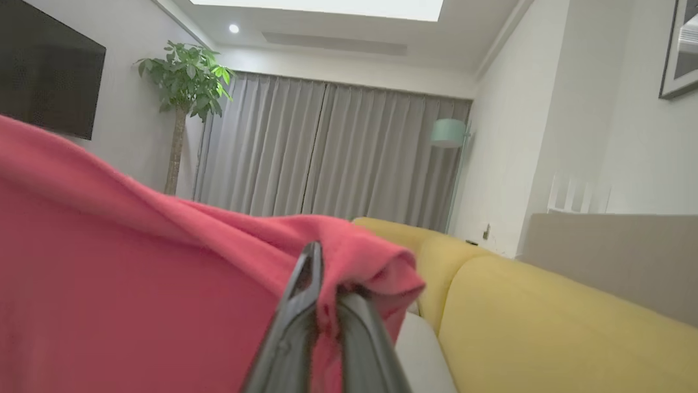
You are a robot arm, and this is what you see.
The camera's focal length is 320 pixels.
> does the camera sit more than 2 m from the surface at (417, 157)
yes
